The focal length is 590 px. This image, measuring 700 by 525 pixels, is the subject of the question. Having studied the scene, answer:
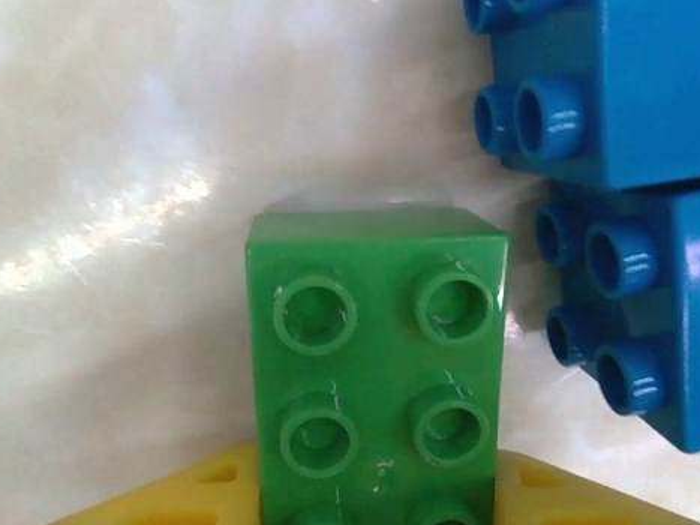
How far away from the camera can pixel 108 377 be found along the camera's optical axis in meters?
0.091

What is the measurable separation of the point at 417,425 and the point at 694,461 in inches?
2.64

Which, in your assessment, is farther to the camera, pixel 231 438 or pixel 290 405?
pixel 231 438

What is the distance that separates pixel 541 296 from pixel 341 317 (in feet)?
0.135

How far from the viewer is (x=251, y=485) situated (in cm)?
7.8

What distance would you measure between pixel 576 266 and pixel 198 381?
0.060 meters

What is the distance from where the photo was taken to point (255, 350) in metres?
0.071

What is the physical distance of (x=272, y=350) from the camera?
7.1 centimetres

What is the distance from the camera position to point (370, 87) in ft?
0.280

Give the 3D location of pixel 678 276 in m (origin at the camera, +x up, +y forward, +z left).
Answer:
(-0.002, 0.063, -0.036)

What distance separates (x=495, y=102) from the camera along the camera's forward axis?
0.076 meters

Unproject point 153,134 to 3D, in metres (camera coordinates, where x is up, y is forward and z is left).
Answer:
(0.018, 0.084, 0.027)

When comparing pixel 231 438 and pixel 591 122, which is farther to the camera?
pixel 231 438

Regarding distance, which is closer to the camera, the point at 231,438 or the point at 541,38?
the point at 541,38

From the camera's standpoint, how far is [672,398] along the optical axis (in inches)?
2.67

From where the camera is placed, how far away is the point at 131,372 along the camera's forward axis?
0.091 metres

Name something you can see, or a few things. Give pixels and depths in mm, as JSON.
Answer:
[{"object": "green brick", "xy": [376, 396], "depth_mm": 73}]
